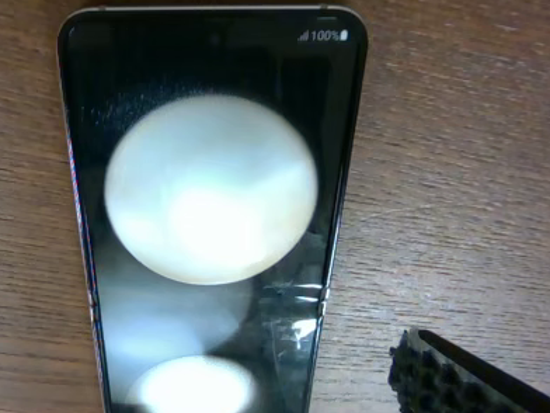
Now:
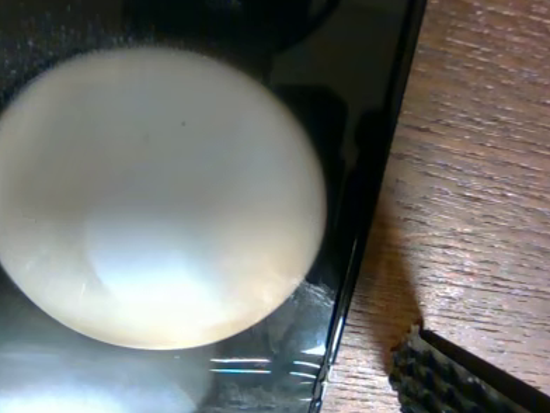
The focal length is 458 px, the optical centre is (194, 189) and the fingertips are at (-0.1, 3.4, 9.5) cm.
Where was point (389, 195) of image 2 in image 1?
[376, 186]
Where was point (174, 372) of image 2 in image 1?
[224, 301]
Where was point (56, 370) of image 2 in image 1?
[146, 302]
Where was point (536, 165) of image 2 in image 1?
[466, 164]
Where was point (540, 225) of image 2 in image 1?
[472, 202]
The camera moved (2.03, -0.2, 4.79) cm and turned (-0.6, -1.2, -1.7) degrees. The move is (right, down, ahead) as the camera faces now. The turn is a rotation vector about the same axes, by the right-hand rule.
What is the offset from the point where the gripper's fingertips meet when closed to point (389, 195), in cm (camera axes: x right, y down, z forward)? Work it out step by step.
Match in image 1: (376, 186)
Lens distortion: small
Corrected for the turn = (376, 186) rotated by (0.6, 1.2, 1.7) degrees = (387, 187)
Parallax in y = 187 - 195 = -8 px, too small to triangulate
Estimated depth ≈ 8.2 cm
Right of the camera = (x - centre x) × depth / focal length = (389 - 194) × 8.2 / 458 = 3.5 cm
Down from the camera = (y - centre y) × depth / focal length = (195 - 189) × 8.2 / 458 = 0.1 cm
Offset = (right, down, depth) - fingertips = (3.5, 0.1, 8.2) - (-0.1, 3.4, 9.5) = (3.6, -3.3, -1.3) cm
Between the fingers? no
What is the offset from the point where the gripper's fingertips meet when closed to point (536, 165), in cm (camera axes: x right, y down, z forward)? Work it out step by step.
Match in image 1: (466, 164)
Lens distortion: small
Corrected for the turn = (466, 164) rotated by (0.6, 1.2, 1.7) degrees = (480, 167)
Parallax in x = 480 - 536 = -56 px
Pixels from centre = 480 - 194 = 286 px
Depth = (focal length × move right - pixels from centre × move ahead) / parallax = (458 × 2.03 - 286 × 4.79) / (-56) = (929.74 - 1369.94) / (-56) = -440.2 / (-56) = 7.9 cm
Right of the camera = (x - centre x) × depth / focal length = (536 - 194) × 7.9 / 458 = 5.9 cm
Down from the camera = (y - centre y) × depth / focal length = (165 - 189) × 7.9 / 458 = -0.4 cm
Offset = (right, down, depth) - fingertips = (5.9, -0.4, 7.9) - (-0.1, 3.4, 9.5) = (6.0, -3.8, -1.6) cm
Between the fingers? no
